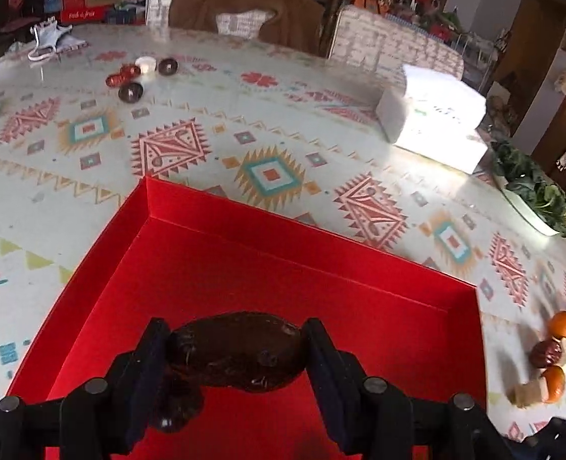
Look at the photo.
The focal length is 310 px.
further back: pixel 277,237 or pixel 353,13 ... Pixel 353,13.
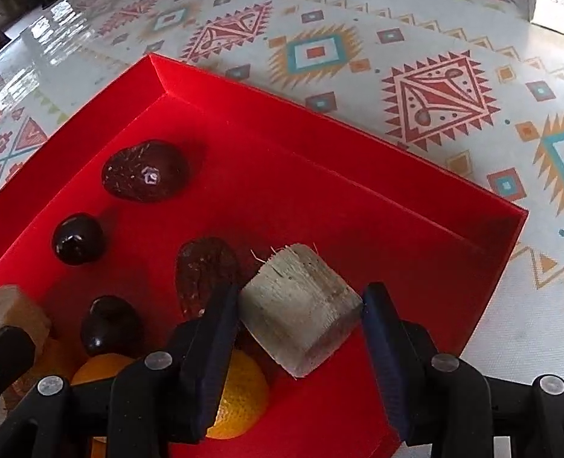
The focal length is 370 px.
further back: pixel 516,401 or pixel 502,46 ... Pixel 502,46.
